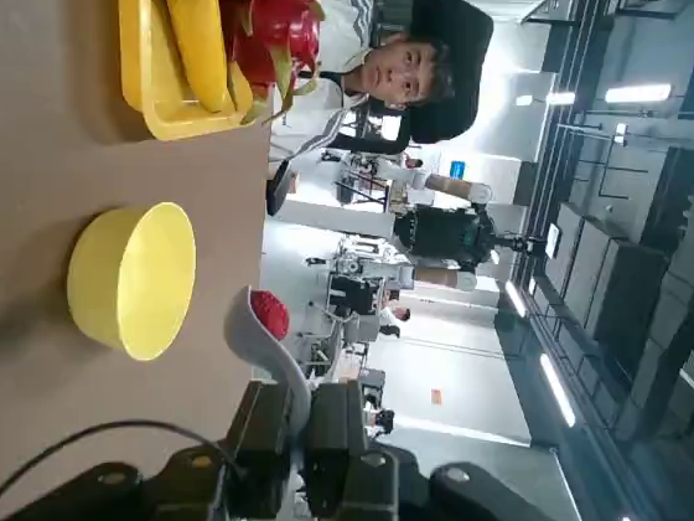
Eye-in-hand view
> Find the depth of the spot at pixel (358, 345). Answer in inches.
From the viewpoint of this photo, the spot at pixel (358, 345) is 240.7 in away.
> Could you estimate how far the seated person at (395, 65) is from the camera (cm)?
The camera sees the seated person at (395, 65) at a depth of 117.1 cm.
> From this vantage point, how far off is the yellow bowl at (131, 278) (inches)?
The estimated depth of the yellow bowl at (131, 278) from the camera is 15.1 in.
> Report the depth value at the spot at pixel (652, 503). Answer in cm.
Measured from the camera, the spot at pixel (652, 503) is 423.2 cm away.
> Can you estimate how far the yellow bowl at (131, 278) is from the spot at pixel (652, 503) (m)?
The spot at pixel (652, 503) and the yellow bowl at (131, 278) are 5.217 m apart.
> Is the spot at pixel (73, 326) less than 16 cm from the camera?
No
